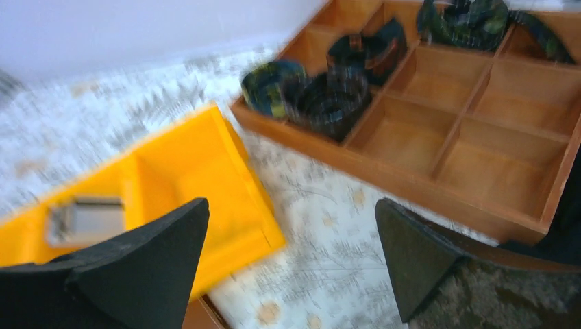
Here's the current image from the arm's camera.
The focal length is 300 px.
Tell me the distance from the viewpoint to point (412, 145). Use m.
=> 0.331
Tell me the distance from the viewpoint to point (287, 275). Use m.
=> 0.297
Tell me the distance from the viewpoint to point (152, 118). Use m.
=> 0.508
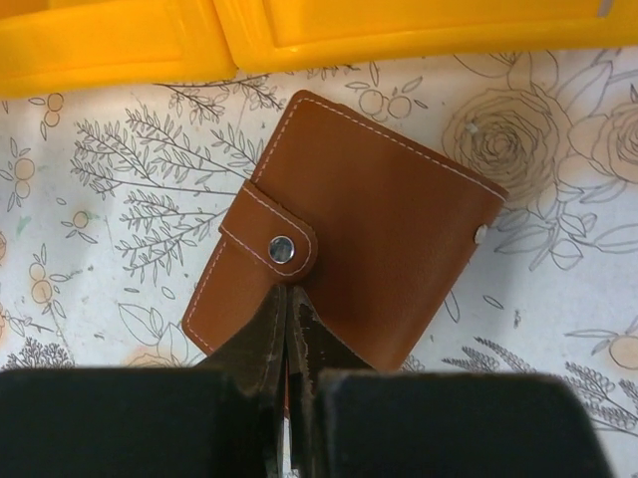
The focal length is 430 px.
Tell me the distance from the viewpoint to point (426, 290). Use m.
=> 0.138
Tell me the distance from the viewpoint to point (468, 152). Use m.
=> 0.154
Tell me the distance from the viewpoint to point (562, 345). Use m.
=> 0.147
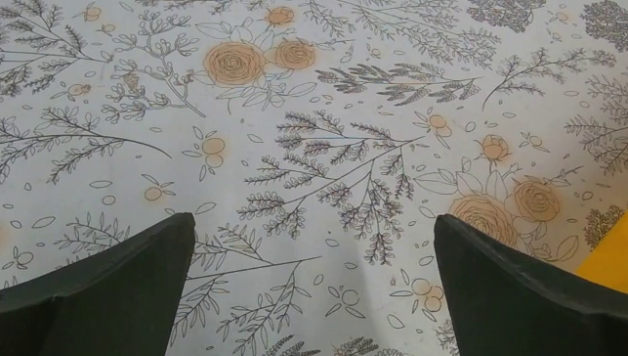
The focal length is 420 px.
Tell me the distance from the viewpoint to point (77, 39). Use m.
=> 0.273
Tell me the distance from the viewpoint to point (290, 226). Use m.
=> 0.221
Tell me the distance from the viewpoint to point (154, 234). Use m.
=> 0.120
